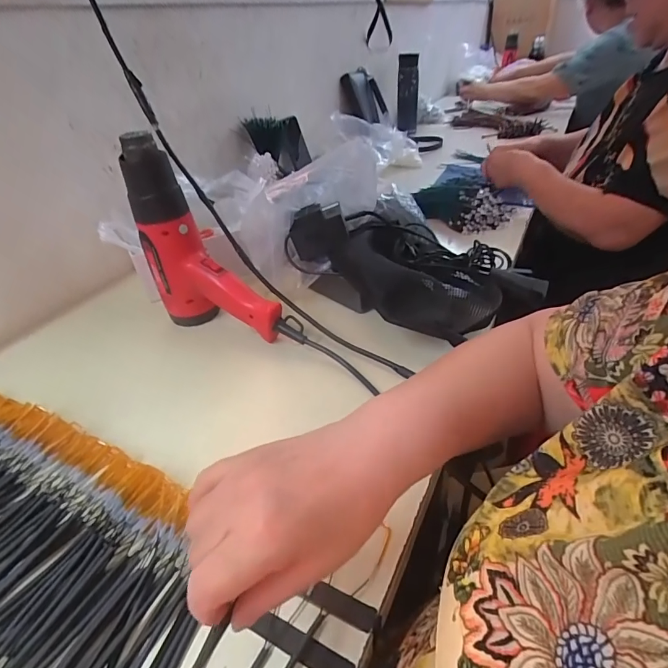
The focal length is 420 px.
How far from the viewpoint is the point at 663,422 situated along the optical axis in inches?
7.85

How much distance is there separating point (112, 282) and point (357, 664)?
61.2 cm

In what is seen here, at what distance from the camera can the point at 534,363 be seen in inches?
12.09

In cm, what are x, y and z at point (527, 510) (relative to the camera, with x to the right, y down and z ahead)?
(10.3, 9.3, 22.1)

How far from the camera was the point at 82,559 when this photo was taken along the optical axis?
0.315 m

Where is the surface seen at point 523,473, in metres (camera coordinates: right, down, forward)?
(0.113, 0.083, 0.250)

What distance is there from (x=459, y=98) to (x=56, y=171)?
1.518 metres

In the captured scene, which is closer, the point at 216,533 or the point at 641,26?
the point at 216,533

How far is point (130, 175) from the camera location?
472mm

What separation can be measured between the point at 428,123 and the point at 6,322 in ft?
4.725

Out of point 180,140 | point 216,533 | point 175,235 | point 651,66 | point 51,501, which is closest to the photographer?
point 216,533

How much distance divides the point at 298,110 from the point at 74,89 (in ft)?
3.176

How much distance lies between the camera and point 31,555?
12.81 inches

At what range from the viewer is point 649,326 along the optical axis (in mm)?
229

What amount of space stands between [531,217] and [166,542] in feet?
2.598

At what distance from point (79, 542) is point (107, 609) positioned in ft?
0.198

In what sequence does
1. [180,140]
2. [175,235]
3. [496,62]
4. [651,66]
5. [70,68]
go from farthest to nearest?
[496,62] → [180,140] → [651,66] → [70,68] → [175,235]

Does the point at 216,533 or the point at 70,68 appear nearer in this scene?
the point at 216,533

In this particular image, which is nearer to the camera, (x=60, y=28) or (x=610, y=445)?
(x=610, y=445)

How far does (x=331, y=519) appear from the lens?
207 mm

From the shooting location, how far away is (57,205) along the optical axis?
621 mm

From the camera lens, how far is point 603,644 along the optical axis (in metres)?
0.161

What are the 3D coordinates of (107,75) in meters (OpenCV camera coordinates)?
(-0.322, -0.367, 0.594)
